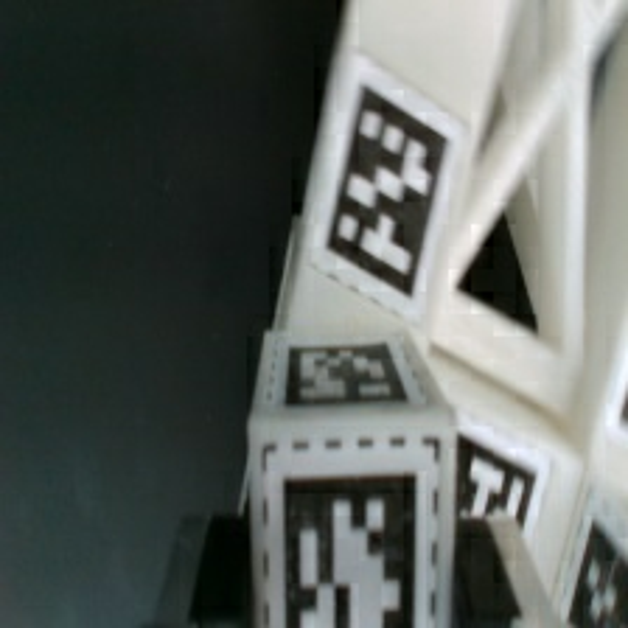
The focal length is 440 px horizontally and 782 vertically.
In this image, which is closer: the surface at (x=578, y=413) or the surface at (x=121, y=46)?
the surface at (x=578, y=413)

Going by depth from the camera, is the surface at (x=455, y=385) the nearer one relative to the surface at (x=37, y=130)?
yes

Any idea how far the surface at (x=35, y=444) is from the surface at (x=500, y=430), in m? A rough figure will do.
0.20 metres

